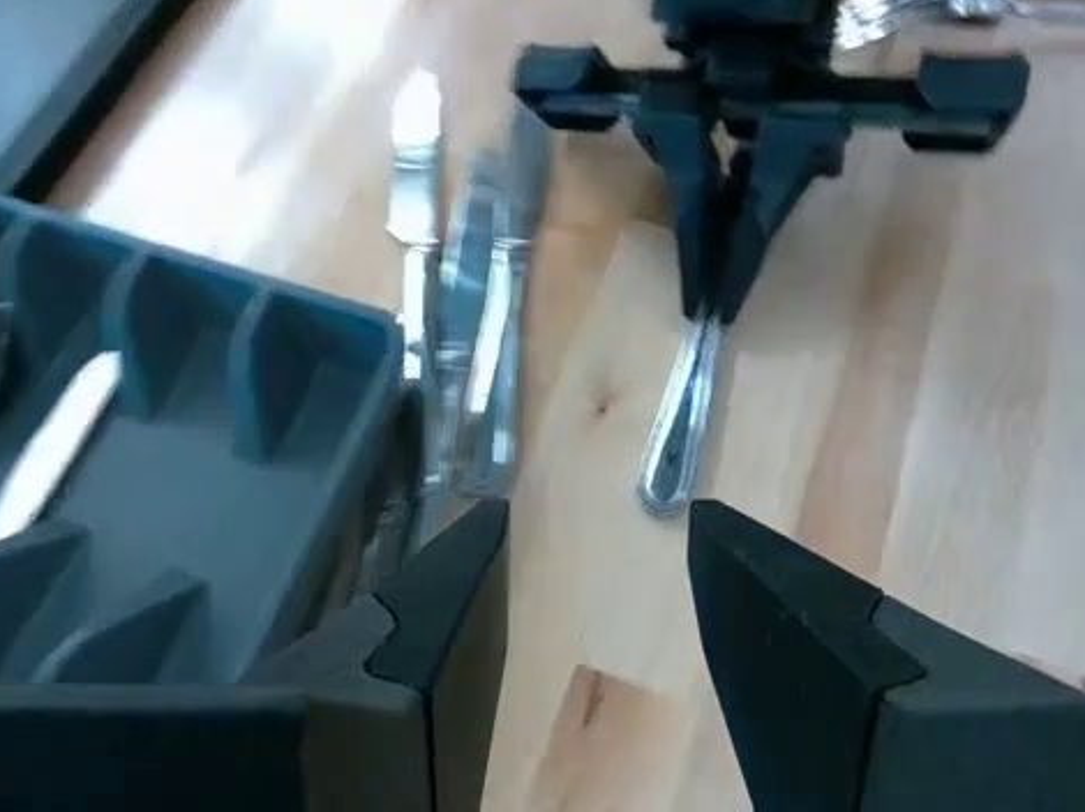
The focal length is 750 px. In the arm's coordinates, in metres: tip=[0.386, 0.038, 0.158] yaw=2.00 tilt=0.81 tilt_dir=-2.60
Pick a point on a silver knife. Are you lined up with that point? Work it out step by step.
Silver knife: pixel (488, 457)
Where the gripper would land, going straight down: (621, 668)
Offset right in the picture ≈ -0.047 m
Offset up in the picture ≈ 0.078 m
Picture right, in the arm's axes = (cos(yaw), sin(yaw)) = (cos(2.00), sin(2.00)) = (-0.416, 0.909)
Picture up, in the arm's axes = (-sin(yaw), cos(yaw)) = (-0.909, -0.416)
Move = offset right · picture right + offset up · picture up = -0.047 · (-0.416, 0.909) + 0.078 · (-0.909, -0.416) = (-0.051, -0.075) m
New position = tip + move = (0.386, 0.038) + (-0.051, -0.075) = (0.335, -0.037) m
Distance to move = √((-0.051)² + (-0.075)²) = 0.091 m
Lined up (within 0.02 m)? 0.091 ≥ 0.02, so no
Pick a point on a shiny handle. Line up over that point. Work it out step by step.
Shiny handle: pixel (677, 439)
Where the gripper would land, going straight down: (621, 668)
Offset right in the picture ≈ 0.024 m
Offset up in the picture ≈ 0.082 m
Picture right, in the arm's axes = (cos(yaw), sin(yaw)) = (cos(2.00), sin(2.00)) = (-0.416, 0.909)
Picture up, in the arm's axes = (-sin(yaw), cos(yaw)) = (-0.909, -0.416)
Move = offset right · picture right + offset up · picture up = 0.024 · (-0.416, 0.909) + 0.082 · (-0.909, -0.416) = (-0.085, -0.012) m
New position = tip + move = (0.386, 0.038) + (-0.085, -0.012) = (0.301, 0.026) m
Distance to move = √((-0.085)² + (-0.012)²) = 0.086 m
Lined up already (within 0.02 m)? 0.086 ≥ 0.02, so no
